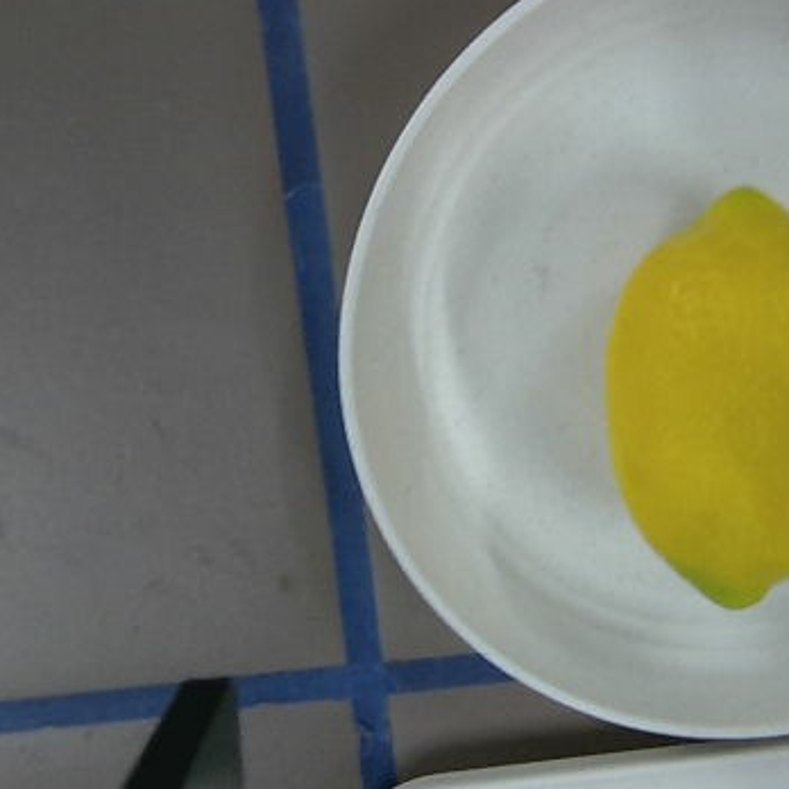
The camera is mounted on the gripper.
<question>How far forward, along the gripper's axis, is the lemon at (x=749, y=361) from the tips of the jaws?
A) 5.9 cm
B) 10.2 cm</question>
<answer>A</answer>
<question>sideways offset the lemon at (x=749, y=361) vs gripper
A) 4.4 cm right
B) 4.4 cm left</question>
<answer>A</answer>
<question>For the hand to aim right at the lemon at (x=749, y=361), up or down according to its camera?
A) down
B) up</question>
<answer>B</answer>
